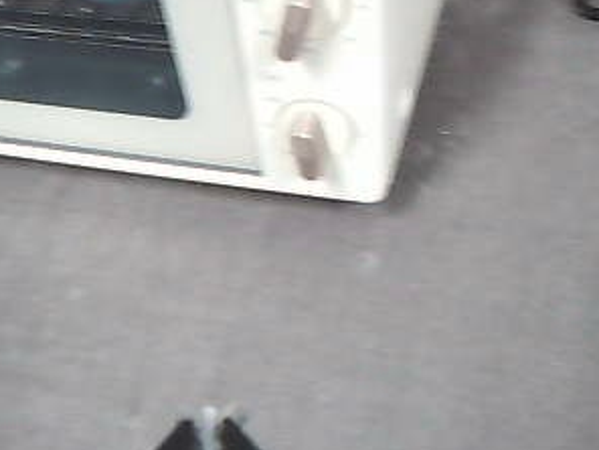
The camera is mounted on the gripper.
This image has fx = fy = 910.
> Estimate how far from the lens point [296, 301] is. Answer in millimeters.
477 millimeters
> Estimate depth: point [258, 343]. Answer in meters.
0.462 meters
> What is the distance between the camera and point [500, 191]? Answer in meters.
0.509 meters
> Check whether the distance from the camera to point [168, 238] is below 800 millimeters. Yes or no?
Yes
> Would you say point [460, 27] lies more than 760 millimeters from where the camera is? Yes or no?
No
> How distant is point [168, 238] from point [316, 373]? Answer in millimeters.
122 millimeters
